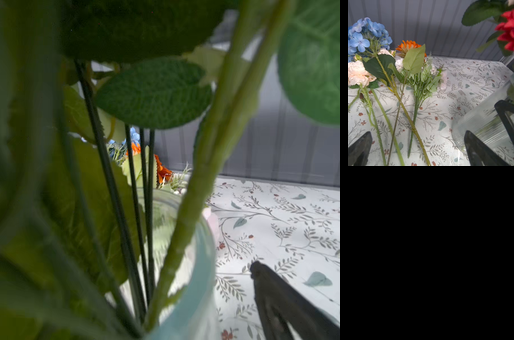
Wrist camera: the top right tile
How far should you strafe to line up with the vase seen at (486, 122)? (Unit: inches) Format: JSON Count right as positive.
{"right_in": 6}
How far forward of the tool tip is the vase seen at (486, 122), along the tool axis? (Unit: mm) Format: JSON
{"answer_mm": 72}
